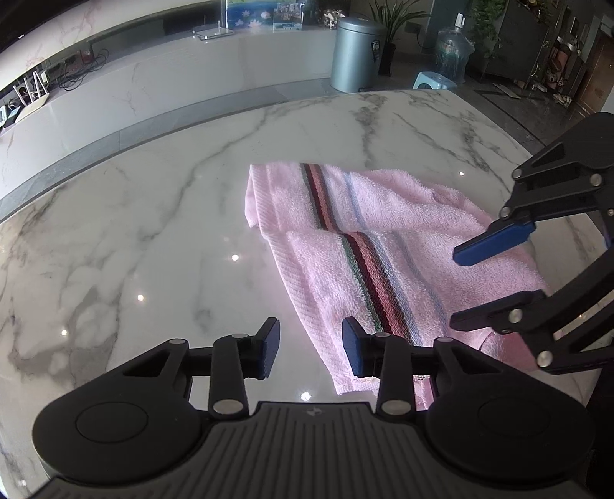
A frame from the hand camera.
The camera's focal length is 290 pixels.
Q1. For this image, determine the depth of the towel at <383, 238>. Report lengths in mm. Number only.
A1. 202

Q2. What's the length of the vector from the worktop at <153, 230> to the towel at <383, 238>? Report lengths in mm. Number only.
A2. 212

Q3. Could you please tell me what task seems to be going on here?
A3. The robot seems to be handling a cloth on a table, perhaps to fold it or spread it out.

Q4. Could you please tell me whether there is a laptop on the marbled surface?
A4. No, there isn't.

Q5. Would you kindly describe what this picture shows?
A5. Black robotic grippers reach over a marbled tabletop where a rumpled pink cloth with dark stripes lies, with a bin and some plants in the background.

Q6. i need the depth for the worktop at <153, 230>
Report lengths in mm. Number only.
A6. 250

